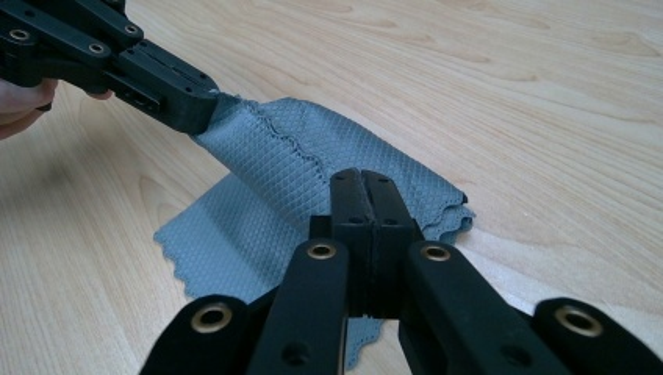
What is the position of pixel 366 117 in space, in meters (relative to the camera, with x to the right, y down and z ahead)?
(0.023, -0.045, 0.221)

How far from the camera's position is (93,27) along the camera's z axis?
0.490 feet

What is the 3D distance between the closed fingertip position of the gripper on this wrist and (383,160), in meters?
0.04

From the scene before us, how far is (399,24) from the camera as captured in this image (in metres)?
0.28

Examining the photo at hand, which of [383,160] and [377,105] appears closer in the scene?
[383,160]

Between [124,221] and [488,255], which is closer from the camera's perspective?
[488,255]

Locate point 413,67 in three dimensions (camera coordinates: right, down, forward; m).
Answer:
(0.059, -0.086, 0.243)

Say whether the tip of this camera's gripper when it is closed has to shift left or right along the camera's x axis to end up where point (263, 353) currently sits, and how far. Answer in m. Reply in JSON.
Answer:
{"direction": "left", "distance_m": 0.018}

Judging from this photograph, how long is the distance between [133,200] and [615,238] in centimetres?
25.7

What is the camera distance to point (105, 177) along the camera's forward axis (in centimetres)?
22.5

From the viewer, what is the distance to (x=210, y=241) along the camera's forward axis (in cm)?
18.3

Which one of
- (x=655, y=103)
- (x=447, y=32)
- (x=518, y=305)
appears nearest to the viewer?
(x=518, y=305)

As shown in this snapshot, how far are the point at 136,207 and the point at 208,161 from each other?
5.0cm

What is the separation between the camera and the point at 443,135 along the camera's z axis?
20.2 cm

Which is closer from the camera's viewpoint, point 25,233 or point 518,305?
point 518,305

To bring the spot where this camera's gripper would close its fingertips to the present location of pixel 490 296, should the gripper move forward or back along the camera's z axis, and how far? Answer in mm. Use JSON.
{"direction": "back", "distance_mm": 54}

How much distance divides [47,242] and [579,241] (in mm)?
285

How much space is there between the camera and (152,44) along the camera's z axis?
15.1cm

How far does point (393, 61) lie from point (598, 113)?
132mm

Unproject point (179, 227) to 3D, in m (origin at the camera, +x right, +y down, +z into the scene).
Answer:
(-0.085, 0.023, 0.191)

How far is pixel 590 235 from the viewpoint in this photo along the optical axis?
154 mm

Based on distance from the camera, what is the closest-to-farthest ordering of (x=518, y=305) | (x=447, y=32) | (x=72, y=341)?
(x=518, y=305)
(x=72, y=341)
(x=447, y=32)

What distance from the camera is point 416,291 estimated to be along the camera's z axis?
67 mm

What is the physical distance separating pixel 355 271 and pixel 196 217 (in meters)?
0.14

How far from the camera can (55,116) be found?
27.6cm

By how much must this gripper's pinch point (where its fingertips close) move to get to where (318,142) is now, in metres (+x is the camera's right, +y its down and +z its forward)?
(-0.014, -0.026, 0.036)

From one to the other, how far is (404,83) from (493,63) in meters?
0.06
